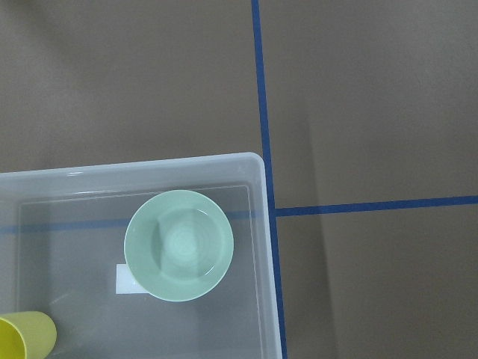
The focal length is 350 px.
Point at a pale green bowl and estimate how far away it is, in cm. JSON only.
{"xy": [178, 238], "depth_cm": 42.1}
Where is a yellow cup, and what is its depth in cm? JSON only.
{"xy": [27, 332], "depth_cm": 34.8}
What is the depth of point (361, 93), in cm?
44.4
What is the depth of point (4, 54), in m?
0.47
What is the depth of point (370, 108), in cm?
44.1
